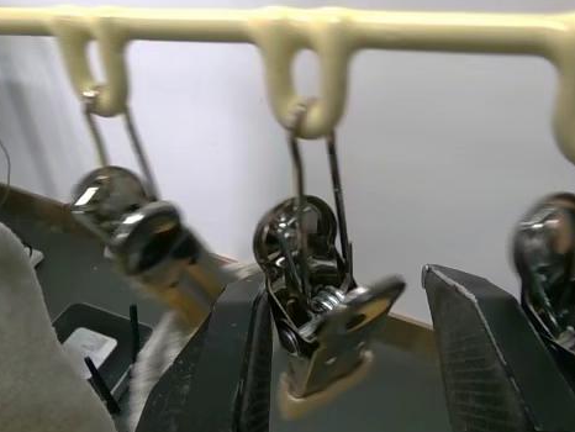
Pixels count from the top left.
the spot at (214, 342) camera range - 75 mm.
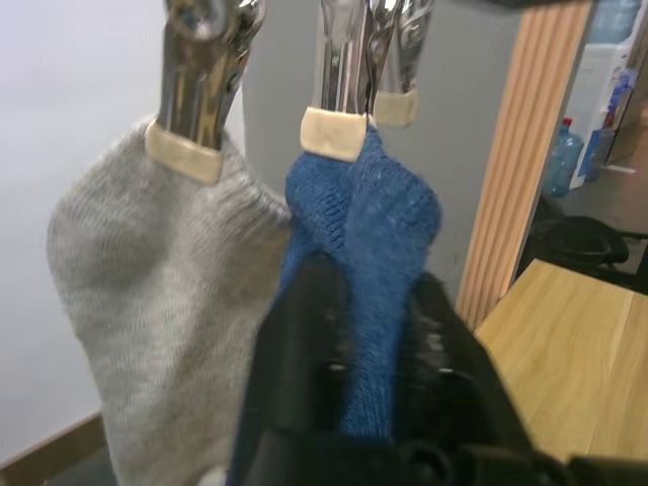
the blue sock located at (374, 233) camera range - 75 mm.
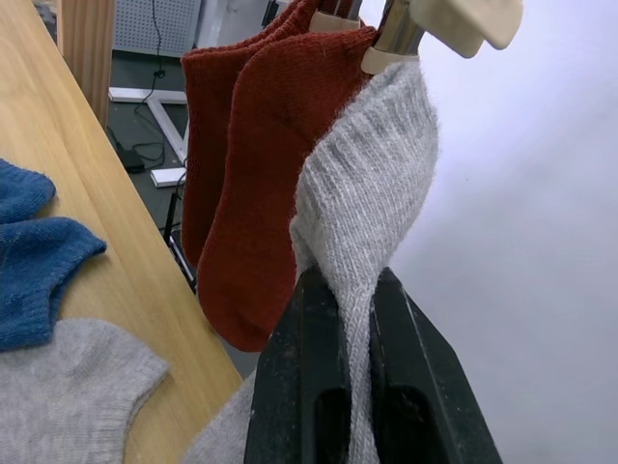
the spot at (65, 83) camera range - 356 mm.
